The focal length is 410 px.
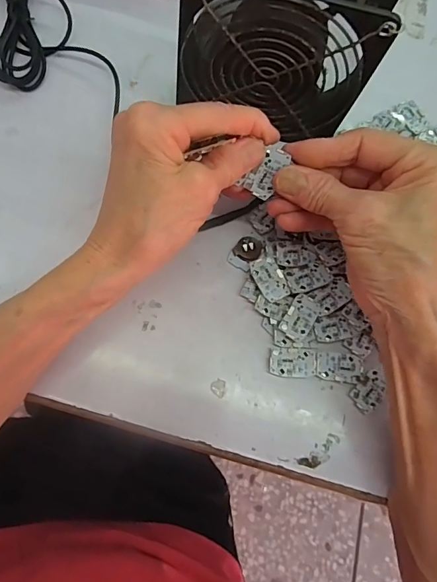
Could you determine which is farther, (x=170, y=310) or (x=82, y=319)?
(x=170, y=310)

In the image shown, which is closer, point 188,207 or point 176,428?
point 188,207

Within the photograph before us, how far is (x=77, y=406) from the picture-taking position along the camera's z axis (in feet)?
0.832

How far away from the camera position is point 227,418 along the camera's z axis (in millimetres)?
265

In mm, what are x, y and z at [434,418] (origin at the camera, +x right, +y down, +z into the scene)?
(107, 63, 225)

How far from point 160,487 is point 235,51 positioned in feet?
1.501

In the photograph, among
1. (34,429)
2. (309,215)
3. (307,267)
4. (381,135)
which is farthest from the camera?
(34,429)

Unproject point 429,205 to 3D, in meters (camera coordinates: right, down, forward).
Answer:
(0.101, -0.042, 0.208)

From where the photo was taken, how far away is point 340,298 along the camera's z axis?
28.1cm

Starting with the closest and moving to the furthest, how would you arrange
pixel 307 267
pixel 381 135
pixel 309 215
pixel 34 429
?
pixel 381 135 → pixel 309 215 → pixel 307 267 → pixel 34 429

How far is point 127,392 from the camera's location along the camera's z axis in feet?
0.858

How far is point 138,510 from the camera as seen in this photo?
0.483 m

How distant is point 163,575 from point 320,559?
30.52 inches

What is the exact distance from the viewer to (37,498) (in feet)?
1.473

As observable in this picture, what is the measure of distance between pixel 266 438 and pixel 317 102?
0.776ft

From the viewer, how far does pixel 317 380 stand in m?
0.277

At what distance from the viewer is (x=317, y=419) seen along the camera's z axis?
0.271m

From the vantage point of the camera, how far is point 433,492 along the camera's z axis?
0.761ft

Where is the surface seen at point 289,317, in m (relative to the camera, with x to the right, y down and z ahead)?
(0.045, 0.016, 0.273)

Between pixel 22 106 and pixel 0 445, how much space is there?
344 millimetres

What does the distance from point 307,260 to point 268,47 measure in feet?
0.446

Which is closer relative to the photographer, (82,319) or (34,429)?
(82,319)

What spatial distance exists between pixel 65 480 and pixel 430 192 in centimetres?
45.8
